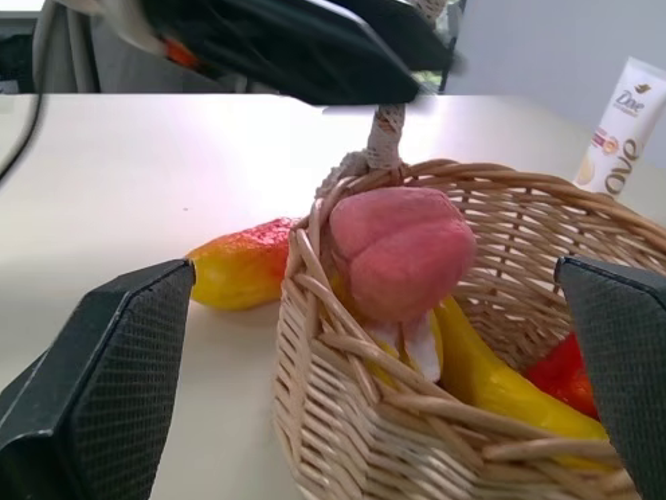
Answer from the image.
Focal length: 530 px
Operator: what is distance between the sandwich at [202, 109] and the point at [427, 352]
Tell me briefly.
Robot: The camera can't see the sandwich from here.
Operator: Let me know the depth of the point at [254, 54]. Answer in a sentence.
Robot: Measured from the camera, the point at [254, 54] is 156 millimeters away.
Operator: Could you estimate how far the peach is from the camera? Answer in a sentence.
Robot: By my estimate, the peach is 233 millimeters from the camera.
